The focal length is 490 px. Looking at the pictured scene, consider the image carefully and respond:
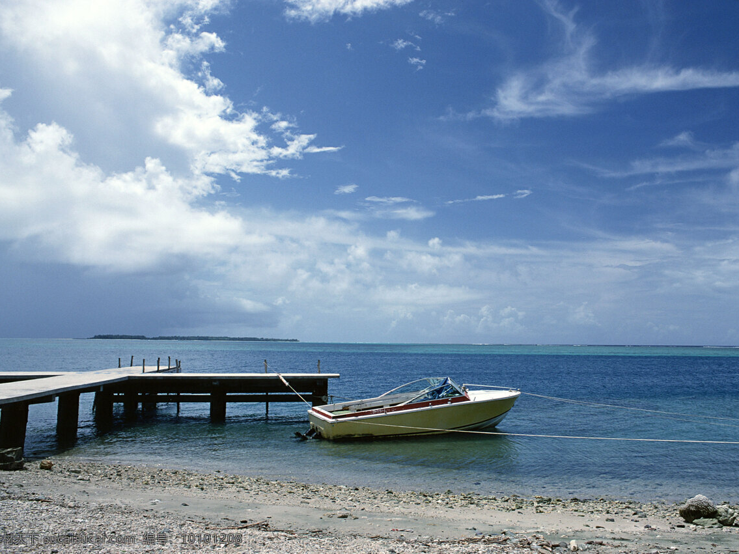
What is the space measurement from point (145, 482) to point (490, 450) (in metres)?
10.5

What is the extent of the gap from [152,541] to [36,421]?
1932 cm

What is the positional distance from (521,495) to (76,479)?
1026 centimetres

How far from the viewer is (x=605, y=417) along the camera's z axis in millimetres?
23887

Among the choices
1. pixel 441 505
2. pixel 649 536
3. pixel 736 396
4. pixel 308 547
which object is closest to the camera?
pixel 308 547

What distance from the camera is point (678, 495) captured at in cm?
1167

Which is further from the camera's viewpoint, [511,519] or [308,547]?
[511,519]

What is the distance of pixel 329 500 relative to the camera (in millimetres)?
10267

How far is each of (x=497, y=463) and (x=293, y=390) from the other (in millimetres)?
9633

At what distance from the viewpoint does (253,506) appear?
30.7 ft

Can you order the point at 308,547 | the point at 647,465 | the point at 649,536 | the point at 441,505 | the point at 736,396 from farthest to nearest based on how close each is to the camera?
the point at 736,396, the point at 647,465, the point at 441,505, the point at 649,536, the point at 308,547

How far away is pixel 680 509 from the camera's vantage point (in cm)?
928

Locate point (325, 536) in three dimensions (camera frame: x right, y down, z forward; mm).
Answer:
(-659, 3934, 7391)

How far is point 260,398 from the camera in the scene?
73.7 ft

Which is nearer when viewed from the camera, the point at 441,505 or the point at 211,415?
the point at 441,505

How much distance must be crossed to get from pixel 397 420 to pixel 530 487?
20.2 feet

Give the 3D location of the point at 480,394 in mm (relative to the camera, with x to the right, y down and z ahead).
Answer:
(4637, 4912, 20274)

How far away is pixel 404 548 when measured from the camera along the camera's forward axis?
6.68m

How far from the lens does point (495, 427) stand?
20234 mm

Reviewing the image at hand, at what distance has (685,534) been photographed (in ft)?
26.9

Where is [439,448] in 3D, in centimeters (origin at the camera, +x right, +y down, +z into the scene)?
(236, 583, 1651)

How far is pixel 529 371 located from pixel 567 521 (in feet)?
194

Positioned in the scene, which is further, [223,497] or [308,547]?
[223,497]
